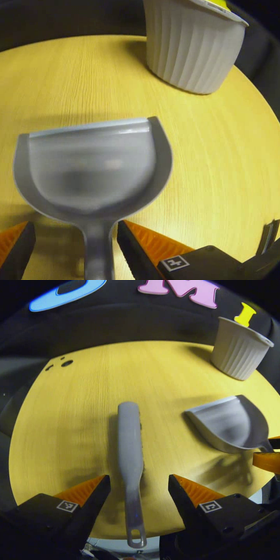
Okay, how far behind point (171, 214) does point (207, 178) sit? That's about 4.1 cm.
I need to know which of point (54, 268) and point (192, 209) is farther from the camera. Farther: point (192, 209)
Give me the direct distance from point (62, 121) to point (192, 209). Close to 26.2 cm.
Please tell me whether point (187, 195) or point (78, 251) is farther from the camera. Point (187, 195) is the farther one.
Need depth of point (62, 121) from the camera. I'd estimate 25.7 cm.
